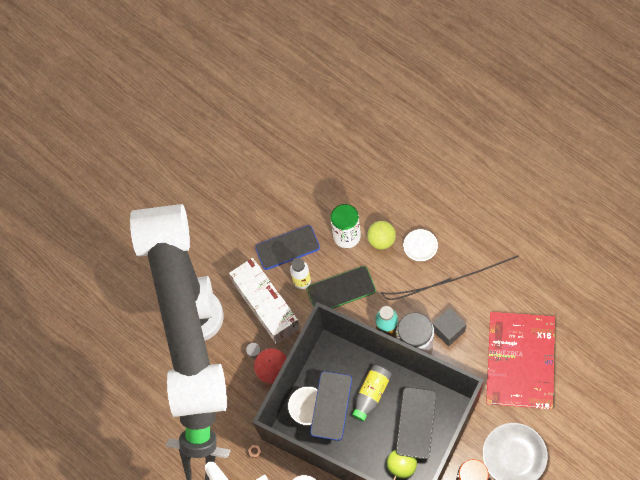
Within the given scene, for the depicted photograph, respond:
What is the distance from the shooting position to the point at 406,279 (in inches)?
104.72

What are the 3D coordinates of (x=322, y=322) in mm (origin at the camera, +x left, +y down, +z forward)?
(-6, 189, 2574)

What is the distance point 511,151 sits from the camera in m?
2.767

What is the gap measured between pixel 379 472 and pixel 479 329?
405 mm

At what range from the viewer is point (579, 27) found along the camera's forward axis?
9.470ft

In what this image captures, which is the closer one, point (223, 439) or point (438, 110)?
point (223, 439)

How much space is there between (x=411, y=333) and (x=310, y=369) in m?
0.275

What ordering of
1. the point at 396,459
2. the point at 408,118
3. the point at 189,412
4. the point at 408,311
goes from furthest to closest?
the point at 408,118, the point at 408,311, the point at 396,459, the point at 189,412

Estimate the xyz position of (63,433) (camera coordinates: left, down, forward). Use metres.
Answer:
(0.588, 0.444, 2.576)

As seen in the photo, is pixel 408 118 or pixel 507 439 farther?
pixel 408 118

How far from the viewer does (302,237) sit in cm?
271.0

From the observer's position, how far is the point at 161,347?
263.8cm

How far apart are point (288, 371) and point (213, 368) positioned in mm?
288

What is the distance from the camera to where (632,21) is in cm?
288.2

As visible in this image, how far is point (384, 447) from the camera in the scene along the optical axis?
2.510 m

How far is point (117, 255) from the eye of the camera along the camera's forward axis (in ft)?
8.973

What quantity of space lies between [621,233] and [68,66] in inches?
57.93
